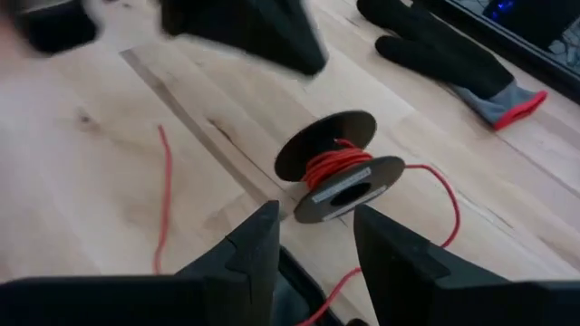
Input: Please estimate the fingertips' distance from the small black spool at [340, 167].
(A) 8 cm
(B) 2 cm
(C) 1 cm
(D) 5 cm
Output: D
